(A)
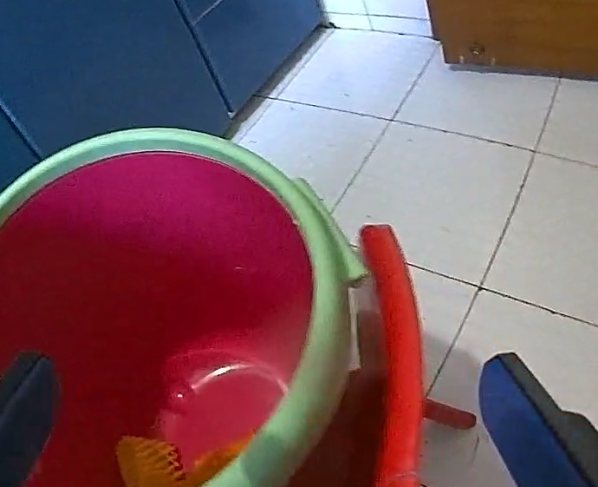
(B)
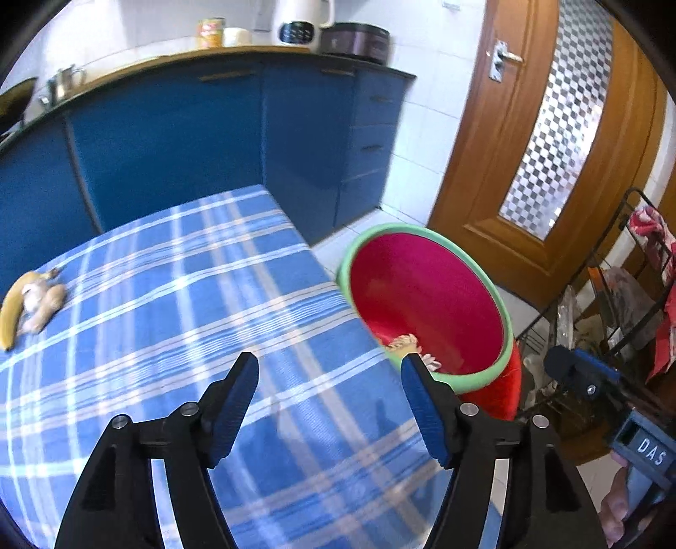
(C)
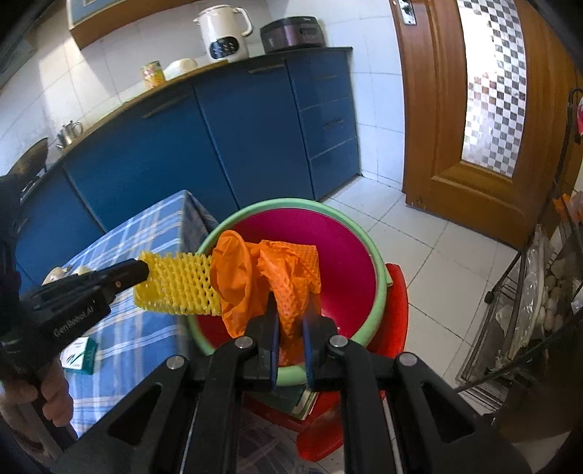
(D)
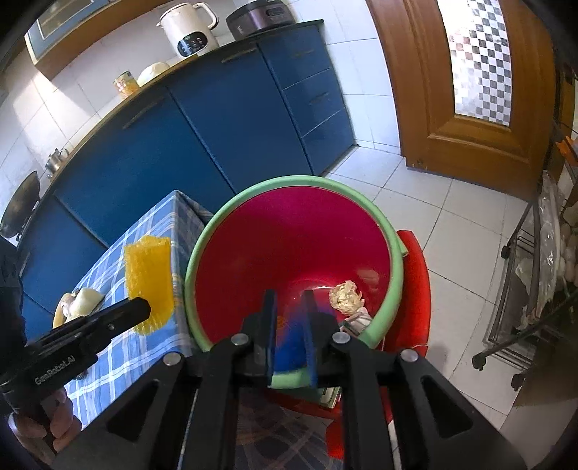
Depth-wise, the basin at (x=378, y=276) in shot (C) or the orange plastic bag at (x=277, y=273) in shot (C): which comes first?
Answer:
The orange plastic bag.
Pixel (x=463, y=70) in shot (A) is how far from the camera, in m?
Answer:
1.060 m.
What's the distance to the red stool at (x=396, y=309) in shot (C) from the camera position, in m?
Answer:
0.228 m.
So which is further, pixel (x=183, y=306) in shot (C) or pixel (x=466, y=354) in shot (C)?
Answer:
Pixel (x=466, y=354) in shot (C).
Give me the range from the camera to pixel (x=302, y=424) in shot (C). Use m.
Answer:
0.313 m.
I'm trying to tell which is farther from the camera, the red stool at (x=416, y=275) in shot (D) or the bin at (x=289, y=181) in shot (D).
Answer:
The bin.
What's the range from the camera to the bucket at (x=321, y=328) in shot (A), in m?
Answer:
0.213 m.
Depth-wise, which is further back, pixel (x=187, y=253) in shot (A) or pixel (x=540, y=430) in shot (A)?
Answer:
Pixel (x=187, y=253) in shot (A).
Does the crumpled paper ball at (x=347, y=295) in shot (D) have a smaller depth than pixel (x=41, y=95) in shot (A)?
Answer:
Yep.
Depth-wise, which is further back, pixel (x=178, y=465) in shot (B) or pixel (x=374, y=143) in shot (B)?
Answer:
Pixel (x=374, y=143) in shot (B).
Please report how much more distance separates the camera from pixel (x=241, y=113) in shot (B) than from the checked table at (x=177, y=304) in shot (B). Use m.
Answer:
0.281 m.
